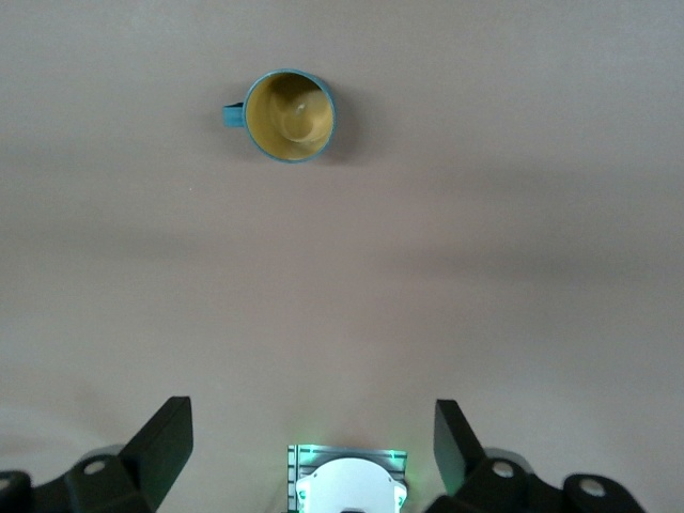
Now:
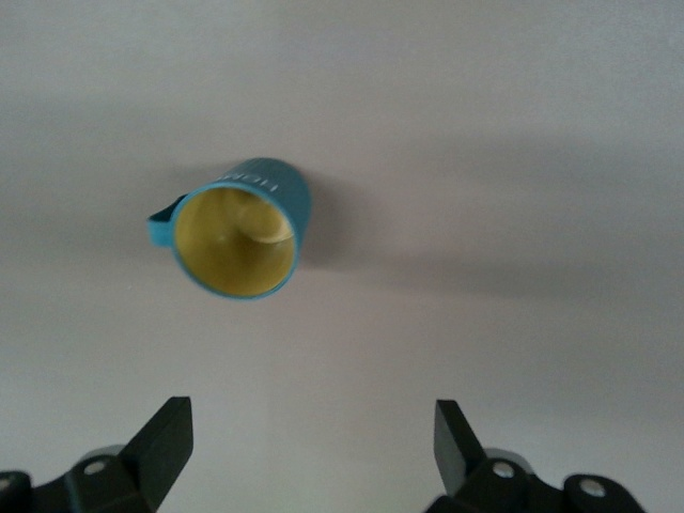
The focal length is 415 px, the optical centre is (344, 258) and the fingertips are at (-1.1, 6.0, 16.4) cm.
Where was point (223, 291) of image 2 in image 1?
[278, 157]
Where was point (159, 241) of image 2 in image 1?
[233, 121]
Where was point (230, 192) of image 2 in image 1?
[275, 94]
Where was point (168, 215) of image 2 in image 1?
[236, 105]
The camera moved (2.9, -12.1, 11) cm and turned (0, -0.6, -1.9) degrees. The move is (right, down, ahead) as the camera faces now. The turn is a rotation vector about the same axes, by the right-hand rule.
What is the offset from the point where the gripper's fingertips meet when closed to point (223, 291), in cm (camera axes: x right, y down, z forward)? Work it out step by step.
Same point in image 1: (278, 157)
Lens distortion: small
With the camera's turn undone = (278, 157) rotated by (0, 0.6, 1.9) degrees = (286, 155)
Parallax in y = 155 - 291 = -136 px
Pixels from centre = 155 - 258 = -103 px
Depth = (focal length * move down - pixels from centre * move ahead) / parallax = (415 * (-12.1) - (-103) * 11) / (-136) = (-5021.5 - (-1133)) / (-136) = -3888.5 / (-136) = 28.6 cm
Right of the camera = (x - centre x) * depth / focal length = (223 - 344) * 28.6 / 415 = -8.3 cm
Down from the camera = (y - centre y) * depth / focal length = (291 - 258) * 28.6 / 415 = 2.3 cm
From the fingertips = (right, down, depth) - fingertips = (-8.3, 2.3, 28.6) - (-1.1, 6.0, 16.4) = (-7.2, -3.7, 12.2) cm
Between the fingers? no
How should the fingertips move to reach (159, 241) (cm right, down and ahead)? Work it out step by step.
Same point in image 1: (233, 121)
Lens distortion: small
With the camera's turn undone = (233, 121) rotated by (0, 0.6, 1.9) degrees = (242, 118)
Parallax in y = 118 - 241 = -123 px
Pixels from centre = 118 - 258 = -140 px
Depth = (focal length * move down - pixels from centre * move ahead) / parallax = (415 * (-12.1) - (-140) * 11) / (-123) = (-5021.5 - (-1540)) / (-123) = -3481.5 / (-123) = 28.3 cm
Right of the camera = (x - centre x) * depth / focal length = (159 - 344) * 28.3 / 415 = -12.6 cm
Down from the camera = (y - centre y) * depth / focal length = (241 - 258) * 28.3 / 415 = -1.2 cm
From the fingertips = (right, down, depth) - fingertips = (-12.6, -1.2, 28.3) - (-1.1, 6.0, 16.4) = (-11.5, -7.2, 11.9) cm
Between the fingers? no
